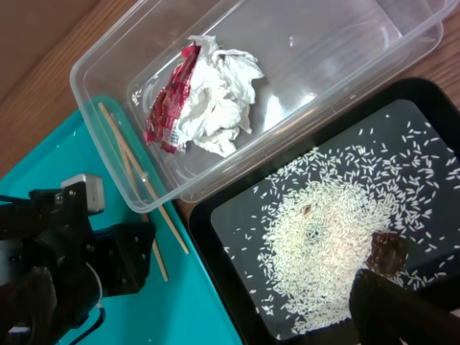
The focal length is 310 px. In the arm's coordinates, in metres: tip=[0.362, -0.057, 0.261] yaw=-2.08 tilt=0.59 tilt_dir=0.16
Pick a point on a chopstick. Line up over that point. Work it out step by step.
Chopstick: pixel (176, 234)
Going straight down, the gripper lands at: (294, 208)
Gap right in the picture ≈ -0.141 m
Gap up in the picture ≈ -0.037 m
Picture right, in the arm's axes = (cos(yaw), sin(yaw)) = (cos(-2.08), sin(-2.08)) = (-0.487, -0.873)
Picture up, in the arm's axes = (-sin(yaw), cos(yaw)) = (0.873, -0.487)
Move = gap right × picture right + gap up × picture up = -0.141 × (-0.487, -0.873) + (-0.037) × (0.873, -0.487) = (0.036, 0.141) m
New position = tip + move = (0.362, -0.057) + (0.036, 0.141) = (0.398, 0.084) m
Distance to move = √(0.036² + 0.141²) = 0.146 m
Lined up before moving (within 0.02 m)? 0.146 ≥ 0.02, so no
